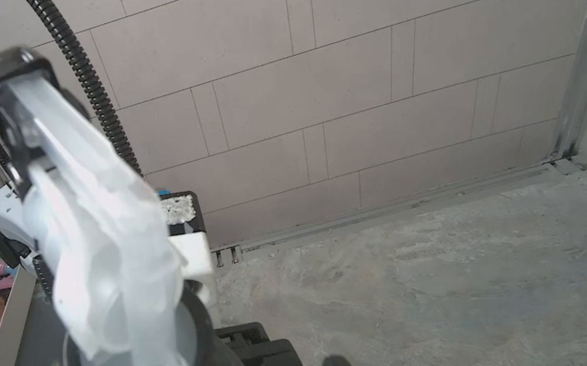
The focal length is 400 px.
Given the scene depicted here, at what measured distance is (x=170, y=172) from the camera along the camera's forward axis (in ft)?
2.316

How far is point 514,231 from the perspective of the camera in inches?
29.36

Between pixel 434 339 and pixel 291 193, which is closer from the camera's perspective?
pixel 434 339

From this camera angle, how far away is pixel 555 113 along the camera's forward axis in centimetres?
85.8

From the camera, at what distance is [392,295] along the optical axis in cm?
68.0

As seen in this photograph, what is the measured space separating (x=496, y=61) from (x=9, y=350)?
934mm

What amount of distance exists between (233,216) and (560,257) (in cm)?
51.0

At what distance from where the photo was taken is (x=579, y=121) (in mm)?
843

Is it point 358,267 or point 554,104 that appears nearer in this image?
point 358,267

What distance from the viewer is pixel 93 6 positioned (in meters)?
0.507

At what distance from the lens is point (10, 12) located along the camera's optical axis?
1.554 ft

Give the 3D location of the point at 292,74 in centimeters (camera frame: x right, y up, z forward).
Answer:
(-0.7, 16.7, 66.3)

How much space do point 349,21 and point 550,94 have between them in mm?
411

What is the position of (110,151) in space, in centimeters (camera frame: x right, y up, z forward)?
(-3.3, 0.5, 6.6)

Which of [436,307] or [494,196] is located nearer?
[436,307]

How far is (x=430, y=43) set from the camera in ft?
2.299

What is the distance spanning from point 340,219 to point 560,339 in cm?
34.1
